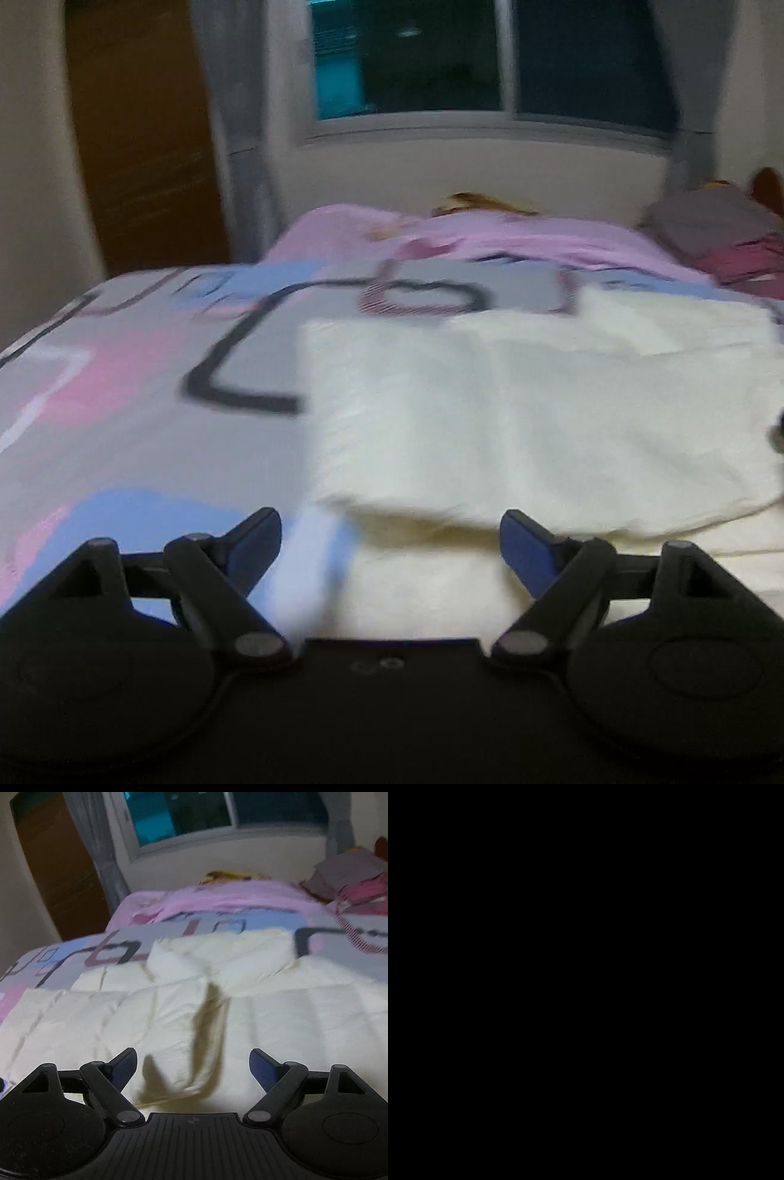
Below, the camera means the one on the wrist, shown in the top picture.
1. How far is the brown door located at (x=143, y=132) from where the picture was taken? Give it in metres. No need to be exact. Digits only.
1.6
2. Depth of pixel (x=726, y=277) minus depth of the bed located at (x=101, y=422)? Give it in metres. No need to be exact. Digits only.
0.7
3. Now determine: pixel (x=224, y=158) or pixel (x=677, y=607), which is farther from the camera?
pixel (x=224, y=158)
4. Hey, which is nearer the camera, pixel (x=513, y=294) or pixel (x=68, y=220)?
pixel (x=513, y=294)
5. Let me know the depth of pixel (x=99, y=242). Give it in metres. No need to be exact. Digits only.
1.9
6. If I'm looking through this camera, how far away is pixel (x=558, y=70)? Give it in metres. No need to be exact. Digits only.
1.4
